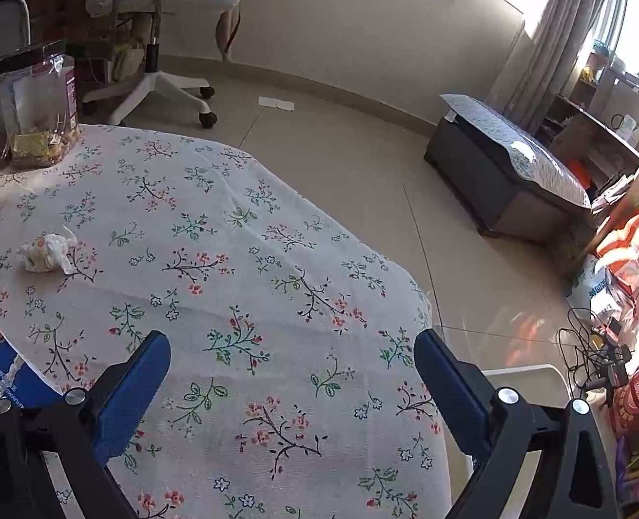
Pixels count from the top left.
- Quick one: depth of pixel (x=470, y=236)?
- 96.5cm
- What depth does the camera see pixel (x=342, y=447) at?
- 16.8cm
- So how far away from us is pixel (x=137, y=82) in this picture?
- 79.7cm
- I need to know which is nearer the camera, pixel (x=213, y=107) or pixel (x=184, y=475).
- pixel (x=184, y=475)
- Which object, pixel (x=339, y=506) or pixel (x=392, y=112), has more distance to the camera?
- pixel (x=392, y=112)
